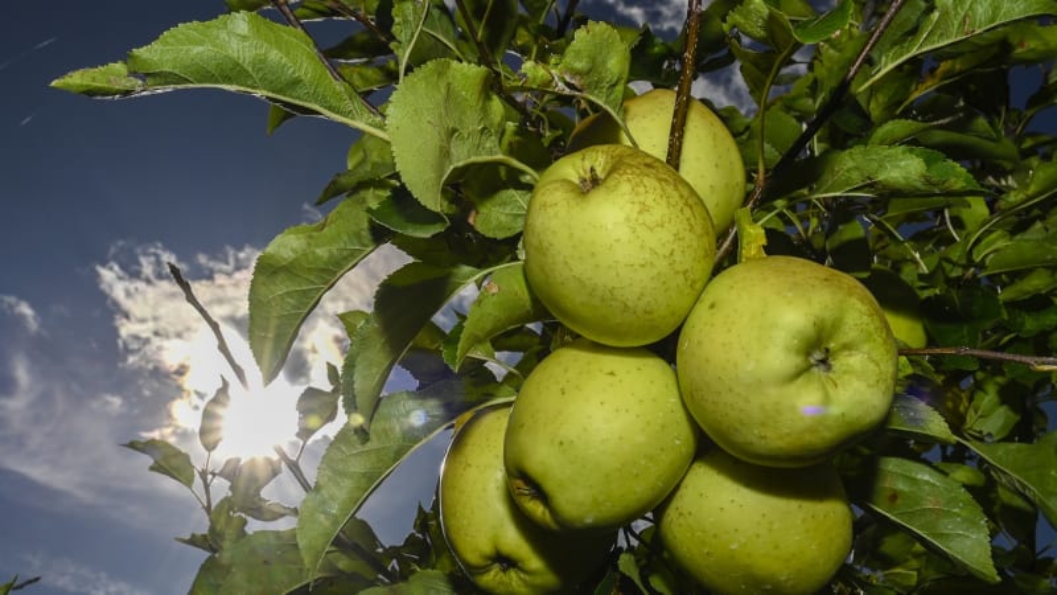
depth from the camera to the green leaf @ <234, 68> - 37 cm
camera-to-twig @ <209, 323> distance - 46 cm
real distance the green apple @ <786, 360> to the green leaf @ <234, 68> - 21 cm
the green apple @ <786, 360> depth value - 35 cm
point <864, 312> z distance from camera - 36 cm
